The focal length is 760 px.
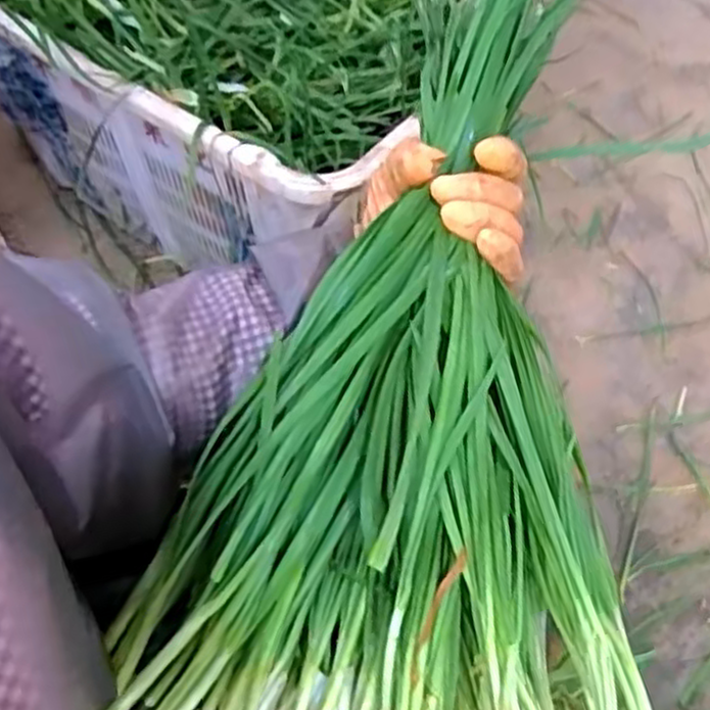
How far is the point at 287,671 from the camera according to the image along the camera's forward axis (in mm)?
379

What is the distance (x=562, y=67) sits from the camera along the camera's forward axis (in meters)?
1.526

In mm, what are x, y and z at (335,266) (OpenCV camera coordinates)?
(-9, -48, 434)

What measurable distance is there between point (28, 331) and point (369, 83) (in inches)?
28.84

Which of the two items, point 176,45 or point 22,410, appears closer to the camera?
point 22,410

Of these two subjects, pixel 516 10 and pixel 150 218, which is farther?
pixel 150 218

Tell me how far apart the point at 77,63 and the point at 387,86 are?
1.132 feet

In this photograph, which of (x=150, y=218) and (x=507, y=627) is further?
(x=150, y=218)

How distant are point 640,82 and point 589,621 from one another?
4.847ft

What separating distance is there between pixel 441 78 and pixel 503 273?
4.88 inches

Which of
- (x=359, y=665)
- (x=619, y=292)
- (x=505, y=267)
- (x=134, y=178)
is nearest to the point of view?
(x=359, y=665)

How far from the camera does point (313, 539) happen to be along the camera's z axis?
37.1cm

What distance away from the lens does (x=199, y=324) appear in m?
0.438

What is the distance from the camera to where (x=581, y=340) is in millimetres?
1184

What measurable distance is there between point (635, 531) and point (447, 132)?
0.724m

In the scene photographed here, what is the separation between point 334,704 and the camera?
0.361 m

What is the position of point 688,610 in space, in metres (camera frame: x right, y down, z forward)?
(0.427, 0.327, 0.911)

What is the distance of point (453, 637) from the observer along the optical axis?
0.346m

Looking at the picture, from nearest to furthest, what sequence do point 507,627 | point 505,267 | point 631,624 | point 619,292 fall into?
1. point 507,627
2. point 505,267
3. point 631,624
4. point 619,292

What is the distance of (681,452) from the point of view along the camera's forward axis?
1.058m

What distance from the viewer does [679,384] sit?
1.124 m

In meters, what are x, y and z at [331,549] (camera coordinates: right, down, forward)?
(-0.011, 0.097, 0.376)

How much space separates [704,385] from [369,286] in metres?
0.891
